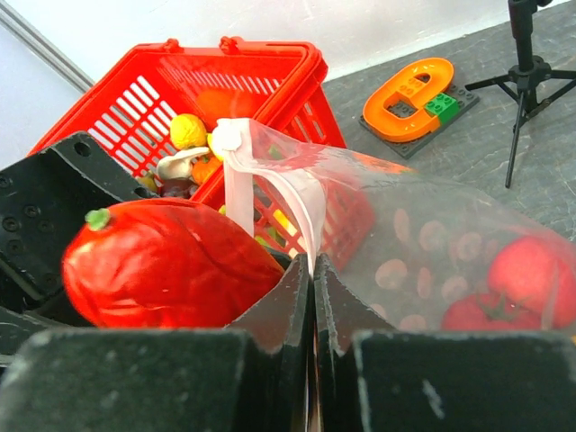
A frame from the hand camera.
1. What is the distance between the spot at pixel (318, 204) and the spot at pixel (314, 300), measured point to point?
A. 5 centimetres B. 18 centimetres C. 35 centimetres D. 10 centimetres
A
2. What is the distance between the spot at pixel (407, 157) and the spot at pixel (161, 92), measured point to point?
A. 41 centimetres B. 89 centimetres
A
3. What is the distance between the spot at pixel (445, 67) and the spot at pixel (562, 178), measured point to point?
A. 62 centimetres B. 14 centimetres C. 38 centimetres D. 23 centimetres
D
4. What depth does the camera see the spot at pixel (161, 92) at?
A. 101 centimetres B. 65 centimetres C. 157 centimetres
B
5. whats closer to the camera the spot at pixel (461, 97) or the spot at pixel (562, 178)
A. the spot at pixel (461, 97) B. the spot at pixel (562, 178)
B
